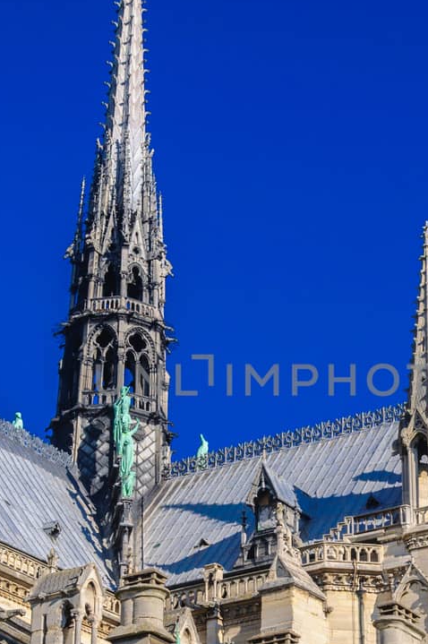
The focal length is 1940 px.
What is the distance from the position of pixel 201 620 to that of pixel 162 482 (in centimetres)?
1384

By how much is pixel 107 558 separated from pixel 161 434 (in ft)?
23.3

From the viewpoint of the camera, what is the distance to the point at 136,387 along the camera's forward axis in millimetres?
70335

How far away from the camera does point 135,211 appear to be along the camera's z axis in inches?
2897

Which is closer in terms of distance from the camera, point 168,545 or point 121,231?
point 168,545

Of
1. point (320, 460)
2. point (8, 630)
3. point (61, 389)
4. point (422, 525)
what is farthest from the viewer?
point (61, 389)

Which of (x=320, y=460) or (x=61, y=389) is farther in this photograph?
(x=61, y=389)

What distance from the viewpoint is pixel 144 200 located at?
7427cm

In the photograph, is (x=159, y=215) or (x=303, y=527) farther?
(x=159, y=215)

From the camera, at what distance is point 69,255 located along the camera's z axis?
73.7 metres

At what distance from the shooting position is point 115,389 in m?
70.2

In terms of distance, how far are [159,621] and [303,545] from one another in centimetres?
2644

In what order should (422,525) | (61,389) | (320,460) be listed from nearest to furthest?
(422,525), (320,460), (61,389)

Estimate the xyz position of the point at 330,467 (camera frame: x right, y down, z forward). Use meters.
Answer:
(3.61, 4.48, 59.86)

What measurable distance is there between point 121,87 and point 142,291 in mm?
10835

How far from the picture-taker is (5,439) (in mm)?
64116

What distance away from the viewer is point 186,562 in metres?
59.1

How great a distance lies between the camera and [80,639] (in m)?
35.5

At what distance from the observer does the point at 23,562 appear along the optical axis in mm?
54867

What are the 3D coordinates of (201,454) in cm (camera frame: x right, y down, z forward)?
(-46, 469, 6867)

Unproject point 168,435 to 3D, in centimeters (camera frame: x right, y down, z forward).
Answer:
(-162, 409, 6986)

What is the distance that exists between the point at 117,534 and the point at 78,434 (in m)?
6.06

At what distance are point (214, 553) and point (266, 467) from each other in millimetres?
3708
